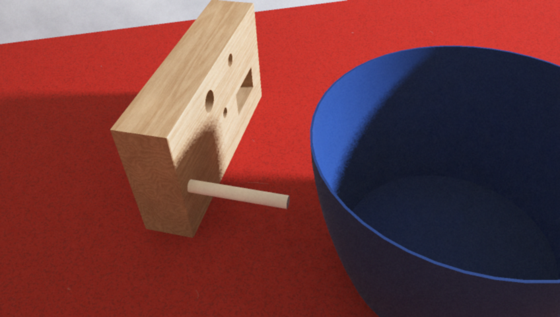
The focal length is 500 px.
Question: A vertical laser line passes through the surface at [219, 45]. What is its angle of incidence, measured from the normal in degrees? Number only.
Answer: 0

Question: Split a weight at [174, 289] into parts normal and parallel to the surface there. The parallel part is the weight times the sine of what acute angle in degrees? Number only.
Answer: 0

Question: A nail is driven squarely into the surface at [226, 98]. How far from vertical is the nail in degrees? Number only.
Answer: 90

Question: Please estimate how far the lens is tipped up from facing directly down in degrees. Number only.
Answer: 47

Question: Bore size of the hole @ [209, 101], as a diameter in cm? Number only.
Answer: 1.5

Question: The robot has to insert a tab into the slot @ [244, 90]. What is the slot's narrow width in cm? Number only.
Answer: 2.0

